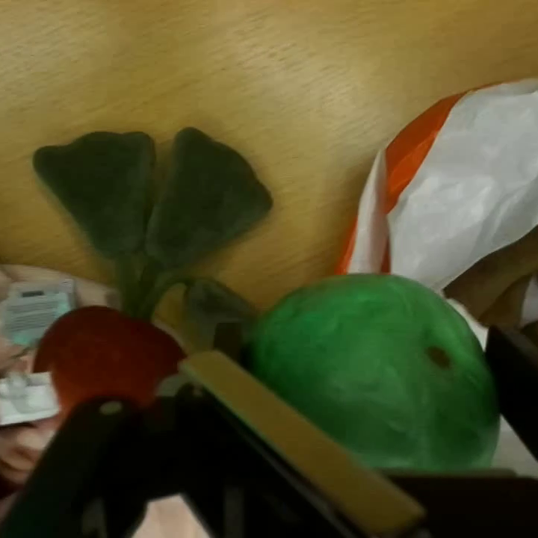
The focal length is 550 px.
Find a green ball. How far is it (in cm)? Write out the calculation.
Location: (367, 353)
Endpoints: (292, 292), (493, 452)
Size in the image = √((493 - 292)² + (452 - 292)²) = 257 px
Real size ≈ 6.5 cm
Distance from the camera = focal length × real size / size in the image = 550 × 6.5 / 257 = 13.9 cm
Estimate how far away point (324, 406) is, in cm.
12.9
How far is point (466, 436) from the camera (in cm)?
13.1
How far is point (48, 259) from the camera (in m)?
0.314
